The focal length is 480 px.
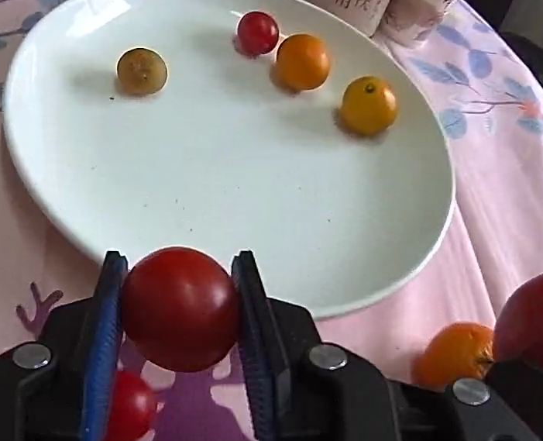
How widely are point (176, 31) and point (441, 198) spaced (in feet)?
0.66

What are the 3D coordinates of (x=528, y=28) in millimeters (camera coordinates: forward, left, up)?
(1392, -929, 609)

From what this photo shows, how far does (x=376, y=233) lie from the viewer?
25.6 cm

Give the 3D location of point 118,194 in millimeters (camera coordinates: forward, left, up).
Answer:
(222, 74, 12)

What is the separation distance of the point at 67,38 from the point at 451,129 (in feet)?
0.93

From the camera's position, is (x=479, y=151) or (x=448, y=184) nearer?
(x=448, y=184)

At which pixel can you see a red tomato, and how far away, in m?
[180,318], 0.104 m

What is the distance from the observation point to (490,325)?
26.0 cm

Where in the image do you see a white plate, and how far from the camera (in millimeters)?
(231, 183), 251 millimeters

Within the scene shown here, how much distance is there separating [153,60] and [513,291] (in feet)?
0.86

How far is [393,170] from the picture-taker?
0.29 meters

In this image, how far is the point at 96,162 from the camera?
0.23 m

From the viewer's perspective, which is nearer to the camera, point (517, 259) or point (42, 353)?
point (42, 353)

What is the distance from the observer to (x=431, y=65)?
0.40 m

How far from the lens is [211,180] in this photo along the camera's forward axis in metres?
0.25

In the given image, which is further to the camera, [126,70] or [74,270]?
[126,70]

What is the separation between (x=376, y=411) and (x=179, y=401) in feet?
0.43

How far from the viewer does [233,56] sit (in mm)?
309

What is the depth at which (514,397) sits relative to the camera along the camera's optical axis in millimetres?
114
